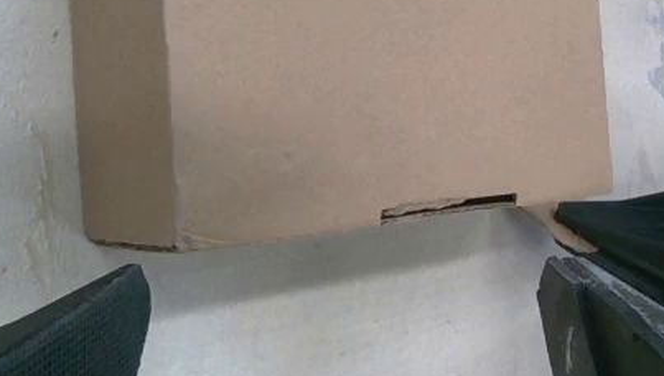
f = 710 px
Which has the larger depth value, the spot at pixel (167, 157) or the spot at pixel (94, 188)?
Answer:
the spot at pixel (94, 188)
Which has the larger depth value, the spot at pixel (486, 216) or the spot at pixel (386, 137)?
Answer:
the spot at pixel (486, 216)
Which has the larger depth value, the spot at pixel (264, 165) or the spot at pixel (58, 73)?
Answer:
the spot at pixel (58, 73)
